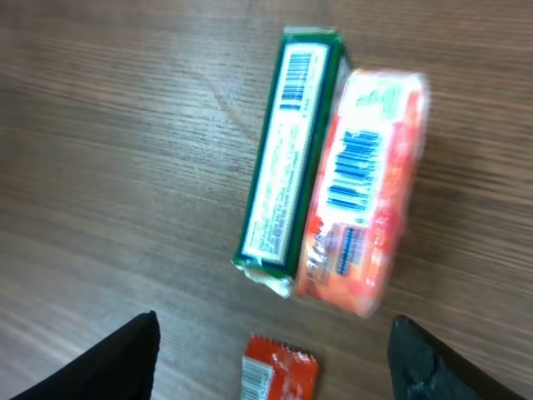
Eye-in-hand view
(1) Tell me the distance from the viewpoint to the barcode-up orange packet at pixel (x=373, y=145).
(A) 19 cm
(B) 11 cm
Solution: B
(2) Left of the end effector or right of it, where's the barcode-up orange packet at pixel (x=373, y=145)?
(A) left
(B) right
Solution: B
(3) Is the green snack bag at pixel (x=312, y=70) rightward of where the gripper currently is?
(A) Yes
(B) No
Solution: A
